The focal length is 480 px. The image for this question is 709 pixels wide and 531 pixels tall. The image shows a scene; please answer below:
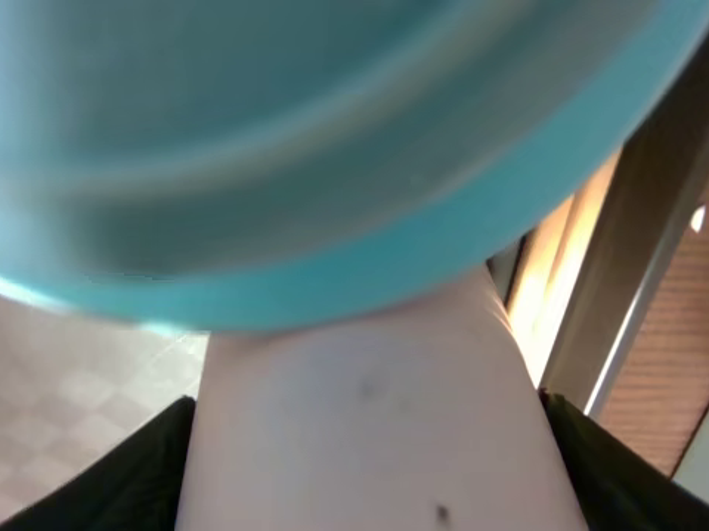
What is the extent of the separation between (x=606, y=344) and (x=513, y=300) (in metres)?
0.036

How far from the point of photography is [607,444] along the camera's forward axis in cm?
7.7

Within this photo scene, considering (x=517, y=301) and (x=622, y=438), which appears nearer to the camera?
(x=517, y=301)

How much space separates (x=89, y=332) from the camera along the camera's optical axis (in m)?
0.129

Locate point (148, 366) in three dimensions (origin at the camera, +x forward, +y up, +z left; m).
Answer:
(0.136, -0.029, 0.058)

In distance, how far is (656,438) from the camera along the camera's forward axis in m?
0.165

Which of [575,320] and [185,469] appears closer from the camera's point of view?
[185,469]

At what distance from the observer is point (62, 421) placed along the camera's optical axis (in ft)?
0.471

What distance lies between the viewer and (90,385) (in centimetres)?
13.8

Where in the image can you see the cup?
[319,148]

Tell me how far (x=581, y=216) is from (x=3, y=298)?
14.6cm

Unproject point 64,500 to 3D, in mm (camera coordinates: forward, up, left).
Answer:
(63, -31, 38)

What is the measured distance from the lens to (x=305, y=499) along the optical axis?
62mm

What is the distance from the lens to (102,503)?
0.068 meters

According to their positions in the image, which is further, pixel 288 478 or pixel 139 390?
pixel 139 390

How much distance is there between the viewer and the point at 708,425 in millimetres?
159

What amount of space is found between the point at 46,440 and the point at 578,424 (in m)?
0.150

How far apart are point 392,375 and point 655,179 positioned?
90 mm
